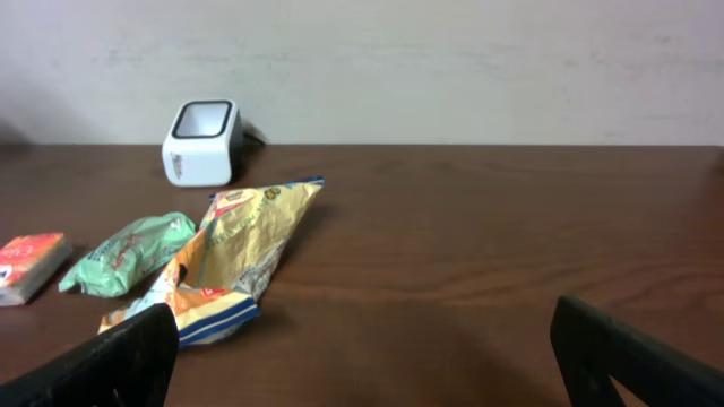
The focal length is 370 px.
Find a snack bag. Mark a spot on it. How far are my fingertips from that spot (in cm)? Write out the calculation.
Where the fingertips would meet: pixel (357, 336), depth ≈ 9.5 cm
Snack bag: pixel (234, 243), depth ≈ 33.2 cm
Forward = object depth − fingertip depth = 33.2 − 9.5 = 23.7 cm
Right of the fingertips ≈ -11.2 cm
Down from the fingertips ≈ 0.3 cm
Total distance = √(forward² + right² + down²) = √(23.7² + (-11.2)² + 0.3²) = 26.2 cm
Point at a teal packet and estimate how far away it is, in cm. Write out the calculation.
Pixel: (139, 249)
Edge pixels: (111, 236), (141, 277)
Size in the image = √((141 − 111)² + (277 − 236)²) = 51 px
True size ≈ 4.7 cm
Distance = focal length × true size / size in the image = 370 × 4.7 / 51 = 34.1 cm
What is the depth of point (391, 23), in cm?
51.9
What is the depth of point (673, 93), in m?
0.547
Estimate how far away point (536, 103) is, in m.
0.565
